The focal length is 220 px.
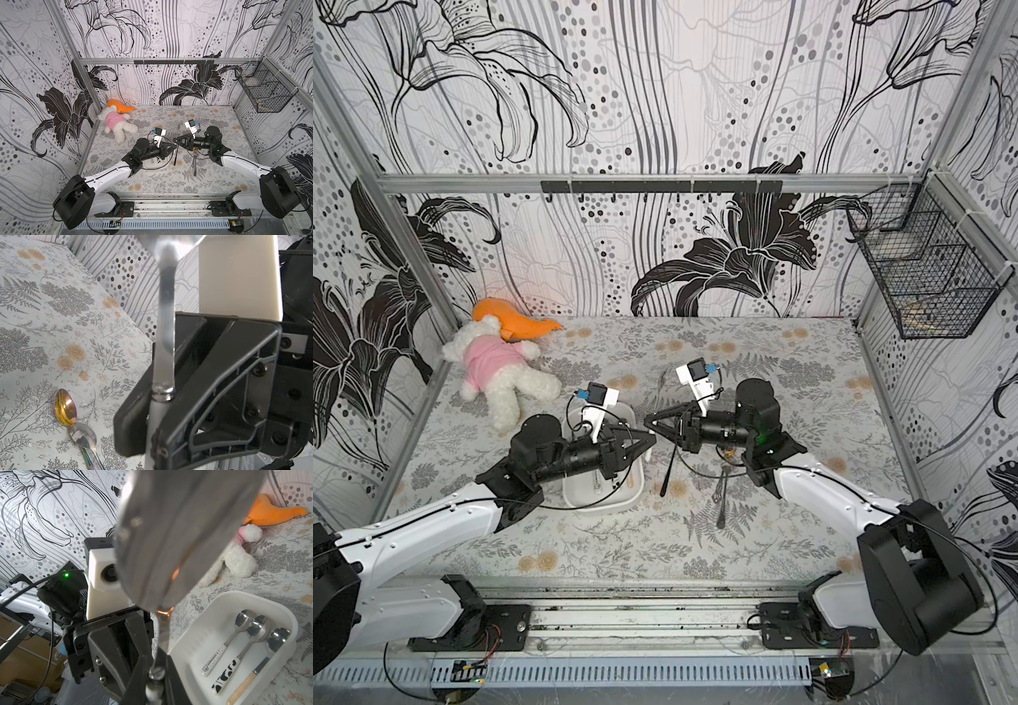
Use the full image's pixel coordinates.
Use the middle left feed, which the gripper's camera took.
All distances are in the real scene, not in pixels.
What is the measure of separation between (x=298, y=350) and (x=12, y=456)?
310mm

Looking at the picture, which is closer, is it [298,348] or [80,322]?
[298,348]

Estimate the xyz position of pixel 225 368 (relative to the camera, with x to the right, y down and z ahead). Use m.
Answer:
(0.028, 0.006, 0.090)

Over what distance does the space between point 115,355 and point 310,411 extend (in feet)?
1.452

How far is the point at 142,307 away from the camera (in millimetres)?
735

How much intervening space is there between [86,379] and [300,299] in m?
0.354

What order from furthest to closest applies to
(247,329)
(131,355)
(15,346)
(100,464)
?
(131,355)
(15,346)
(100,464)
(247,329)

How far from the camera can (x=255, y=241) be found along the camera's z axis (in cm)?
11.1

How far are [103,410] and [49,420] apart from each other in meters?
0.098

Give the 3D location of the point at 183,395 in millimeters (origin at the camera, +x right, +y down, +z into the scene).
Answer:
(10, 15, 81)

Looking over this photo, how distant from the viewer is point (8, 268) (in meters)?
0.476

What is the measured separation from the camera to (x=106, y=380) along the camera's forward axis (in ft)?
1.479

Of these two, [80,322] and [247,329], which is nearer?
[247,329]

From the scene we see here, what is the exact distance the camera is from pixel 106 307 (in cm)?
63.6

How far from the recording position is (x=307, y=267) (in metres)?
0.167

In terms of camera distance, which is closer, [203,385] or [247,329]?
[203,385]

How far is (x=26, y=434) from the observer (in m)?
0.291

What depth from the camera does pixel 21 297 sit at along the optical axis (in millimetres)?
448

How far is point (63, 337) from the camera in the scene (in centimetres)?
45.2

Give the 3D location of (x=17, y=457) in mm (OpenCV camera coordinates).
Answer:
(-168, 119, 268)

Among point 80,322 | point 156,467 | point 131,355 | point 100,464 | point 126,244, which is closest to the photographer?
point 156,467

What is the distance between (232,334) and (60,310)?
1.539 feet

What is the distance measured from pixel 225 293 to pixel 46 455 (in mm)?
289
